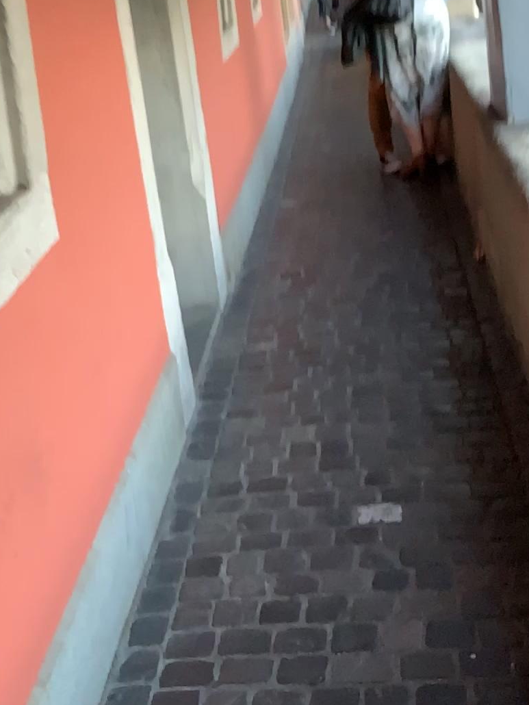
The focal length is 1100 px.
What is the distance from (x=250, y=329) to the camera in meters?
3.97

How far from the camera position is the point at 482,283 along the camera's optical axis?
13.4 ft

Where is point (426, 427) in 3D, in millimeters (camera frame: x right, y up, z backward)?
(450, -207, -3084)

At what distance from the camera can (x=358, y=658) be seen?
2.18m

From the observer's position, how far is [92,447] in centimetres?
237

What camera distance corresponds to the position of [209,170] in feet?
14.6

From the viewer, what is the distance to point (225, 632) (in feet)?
7.61

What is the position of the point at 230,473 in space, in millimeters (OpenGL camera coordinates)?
(-89, -319, -2969)

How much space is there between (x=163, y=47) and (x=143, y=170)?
3.08 ft

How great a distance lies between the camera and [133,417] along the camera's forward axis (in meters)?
2.70

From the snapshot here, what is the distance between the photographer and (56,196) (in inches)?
90.3

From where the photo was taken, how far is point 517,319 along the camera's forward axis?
129 inches

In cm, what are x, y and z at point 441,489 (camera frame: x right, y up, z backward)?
(44, -34, -276)
